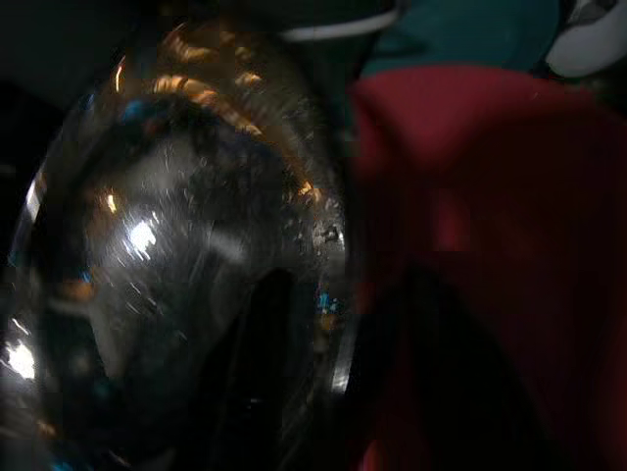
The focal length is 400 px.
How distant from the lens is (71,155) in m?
0.18

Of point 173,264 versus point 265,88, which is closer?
point 265,88

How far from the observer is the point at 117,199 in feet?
0.59

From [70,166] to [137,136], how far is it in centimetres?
3.9

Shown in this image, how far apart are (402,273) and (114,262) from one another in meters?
0.13

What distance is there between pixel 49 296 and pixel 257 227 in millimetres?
112

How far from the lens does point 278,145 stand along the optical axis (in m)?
0.13

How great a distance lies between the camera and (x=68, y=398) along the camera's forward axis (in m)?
0.17

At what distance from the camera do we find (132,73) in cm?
16.7

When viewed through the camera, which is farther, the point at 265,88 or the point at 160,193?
the point at 160,193

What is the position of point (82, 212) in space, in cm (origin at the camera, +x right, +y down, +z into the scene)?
(-11.0, -0.8, 18.7)

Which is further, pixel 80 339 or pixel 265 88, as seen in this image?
pixel 80 339

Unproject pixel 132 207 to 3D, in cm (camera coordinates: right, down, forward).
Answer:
(-8.1, -1.0, 17.7)

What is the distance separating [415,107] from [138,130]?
0.12m

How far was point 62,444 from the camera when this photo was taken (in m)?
0.15

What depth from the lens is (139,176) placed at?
0.18 metres

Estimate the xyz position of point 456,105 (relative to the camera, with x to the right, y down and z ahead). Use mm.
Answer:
(49, -43, 138)

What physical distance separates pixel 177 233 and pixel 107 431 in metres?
0.08

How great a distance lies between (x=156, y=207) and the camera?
17.1 cm

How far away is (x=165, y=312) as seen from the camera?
0.546 feet
